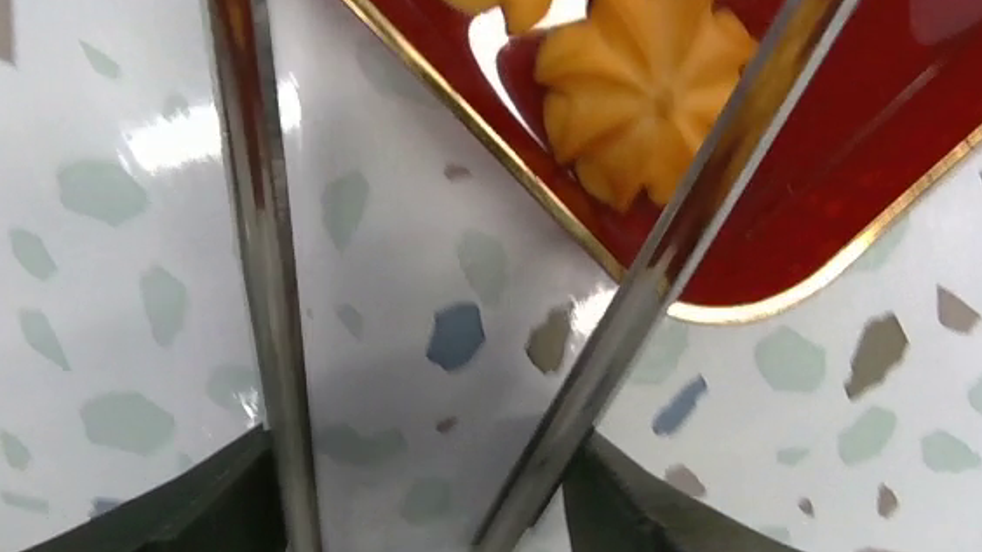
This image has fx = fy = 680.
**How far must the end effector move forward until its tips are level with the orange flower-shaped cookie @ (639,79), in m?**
0.032

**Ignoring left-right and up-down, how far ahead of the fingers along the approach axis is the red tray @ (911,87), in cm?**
4.3

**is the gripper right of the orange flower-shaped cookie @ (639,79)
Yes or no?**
No

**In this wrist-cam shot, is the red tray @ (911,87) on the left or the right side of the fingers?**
right

